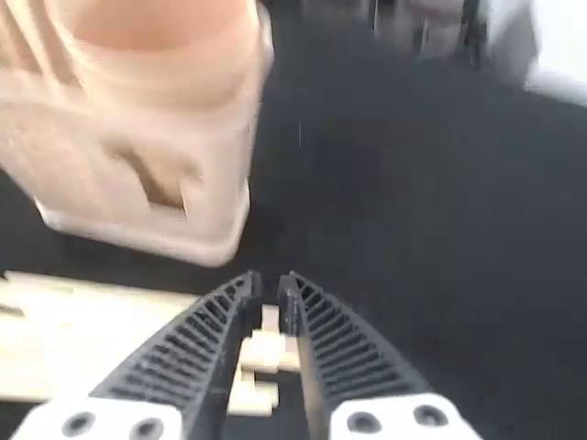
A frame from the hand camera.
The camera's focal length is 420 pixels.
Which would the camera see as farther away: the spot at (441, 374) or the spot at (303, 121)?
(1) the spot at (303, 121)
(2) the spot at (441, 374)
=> (1) the spot at (303, 121)
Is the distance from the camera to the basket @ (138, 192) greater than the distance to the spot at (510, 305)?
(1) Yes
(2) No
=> (2) No
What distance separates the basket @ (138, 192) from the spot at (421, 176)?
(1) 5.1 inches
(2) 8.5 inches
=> (2) 8.5 inches
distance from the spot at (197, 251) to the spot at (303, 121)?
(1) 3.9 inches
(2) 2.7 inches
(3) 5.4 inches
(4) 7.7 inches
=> (3) 5.4 inches
